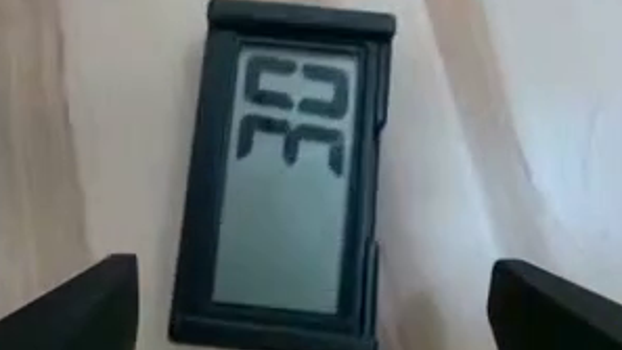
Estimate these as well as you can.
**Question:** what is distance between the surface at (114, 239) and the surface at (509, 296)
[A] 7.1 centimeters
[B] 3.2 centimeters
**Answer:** [A] 7.1 centimeters

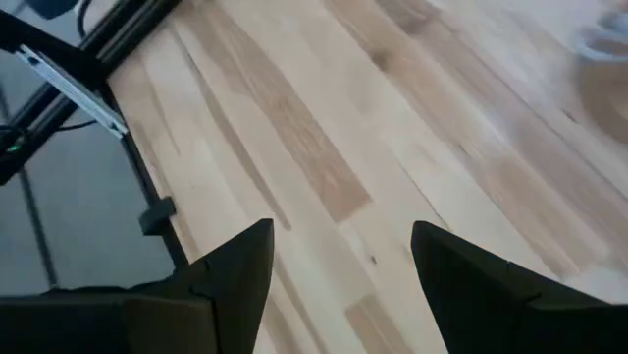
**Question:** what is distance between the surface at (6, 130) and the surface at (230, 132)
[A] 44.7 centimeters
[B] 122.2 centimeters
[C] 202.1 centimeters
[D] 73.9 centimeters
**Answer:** [A] 44.7 centimeters

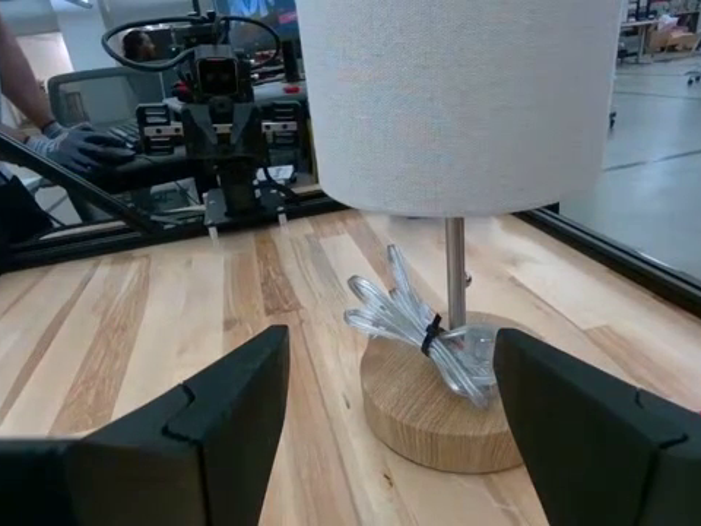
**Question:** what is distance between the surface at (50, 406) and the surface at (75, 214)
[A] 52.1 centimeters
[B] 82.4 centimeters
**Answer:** [A] 52.1 centimeters

